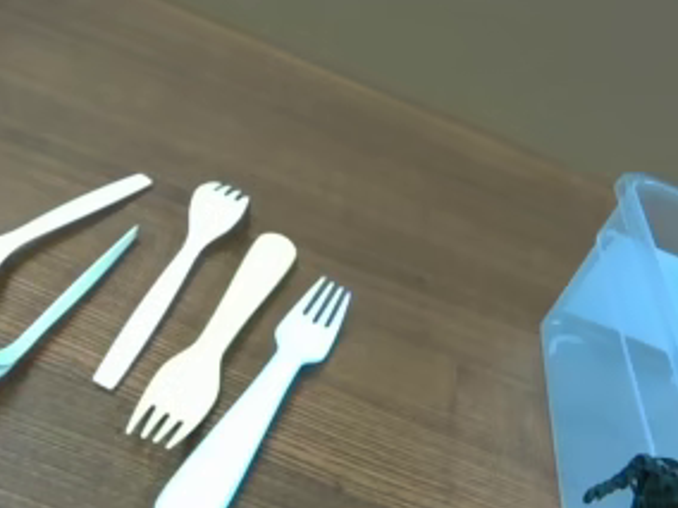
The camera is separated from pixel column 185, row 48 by 0.554 metres.
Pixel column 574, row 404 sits 0.378 metres from the camera.
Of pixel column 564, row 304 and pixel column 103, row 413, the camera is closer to pixel column 103, row 413.
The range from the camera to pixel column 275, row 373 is 0.340 metres.
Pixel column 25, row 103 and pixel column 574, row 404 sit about 0.332 metres from each other.
